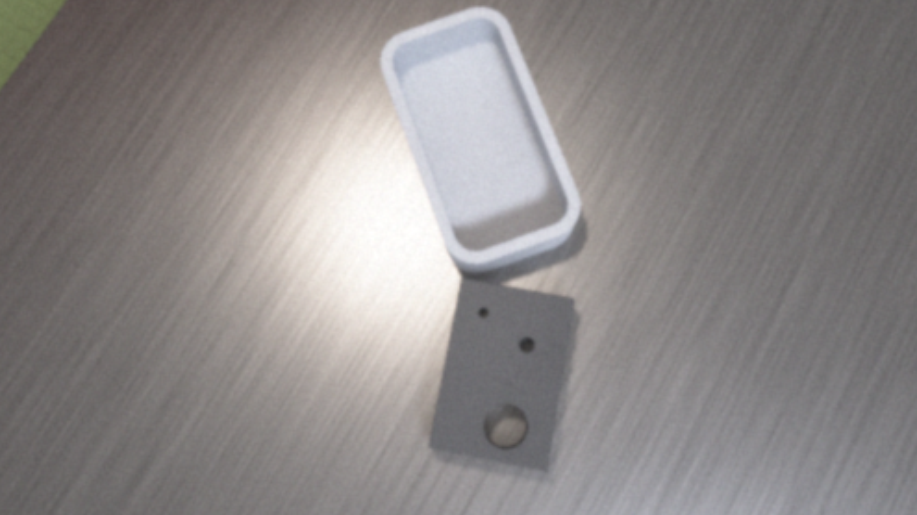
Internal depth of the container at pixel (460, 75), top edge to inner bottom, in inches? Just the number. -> 0.8
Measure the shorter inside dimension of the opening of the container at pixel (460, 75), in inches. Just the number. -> 2.0
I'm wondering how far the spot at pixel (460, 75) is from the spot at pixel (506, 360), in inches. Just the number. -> 5.3
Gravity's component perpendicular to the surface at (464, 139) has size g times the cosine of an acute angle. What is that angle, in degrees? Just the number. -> 0
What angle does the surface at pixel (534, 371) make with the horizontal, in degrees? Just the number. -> 0
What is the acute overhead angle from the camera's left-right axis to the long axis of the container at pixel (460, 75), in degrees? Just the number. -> 70
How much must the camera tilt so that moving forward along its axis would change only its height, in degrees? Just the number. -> 10
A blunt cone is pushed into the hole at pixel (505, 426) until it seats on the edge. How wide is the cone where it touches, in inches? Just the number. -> 0.7
